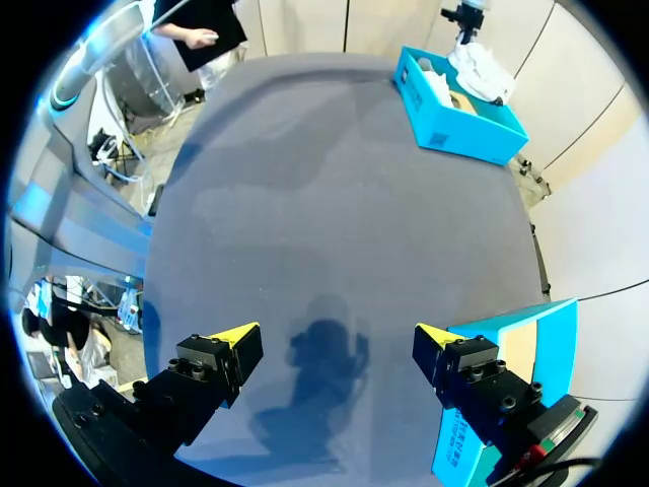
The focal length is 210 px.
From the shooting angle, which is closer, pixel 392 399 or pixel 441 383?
pixel 441 383

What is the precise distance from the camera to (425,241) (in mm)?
385

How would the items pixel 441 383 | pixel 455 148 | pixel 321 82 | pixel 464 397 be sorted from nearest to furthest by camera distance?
1. pixel 464 397
2. pixel 441 383
3. pixel 455 148
4. pixel 321 82

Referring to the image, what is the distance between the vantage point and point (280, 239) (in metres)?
0.373

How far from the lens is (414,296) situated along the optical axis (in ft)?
1.166

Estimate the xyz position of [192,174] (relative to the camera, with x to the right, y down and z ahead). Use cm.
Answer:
(-35.7, -18.4, 40.8)

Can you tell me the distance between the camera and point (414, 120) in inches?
17.86

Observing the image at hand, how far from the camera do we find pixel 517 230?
1.337 feet

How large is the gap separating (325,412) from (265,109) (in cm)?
71.8

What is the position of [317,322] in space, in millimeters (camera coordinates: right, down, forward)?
(-34, 120, 338)

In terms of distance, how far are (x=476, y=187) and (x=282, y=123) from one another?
507mm

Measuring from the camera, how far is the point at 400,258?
14.72 inches

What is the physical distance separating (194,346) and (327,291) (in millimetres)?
292

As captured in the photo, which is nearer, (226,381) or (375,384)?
(226,381)

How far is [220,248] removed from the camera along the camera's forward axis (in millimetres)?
363

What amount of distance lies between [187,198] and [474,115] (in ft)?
2.176

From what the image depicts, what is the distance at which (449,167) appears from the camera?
1.447ft

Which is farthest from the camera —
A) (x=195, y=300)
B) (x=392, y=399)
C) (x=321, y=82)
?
(x=321, y=82)

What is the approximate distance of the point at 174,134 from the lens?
1418 millimetres

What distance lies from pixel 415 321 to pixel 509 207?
40.5cm

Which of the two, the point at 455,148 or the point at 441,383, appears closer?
the point at 441,383

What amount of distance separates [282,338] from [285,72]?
0.801m

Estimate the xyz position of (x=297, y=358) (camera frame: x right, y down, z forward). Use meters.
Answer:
(-0.068, 0.182, 0.319)
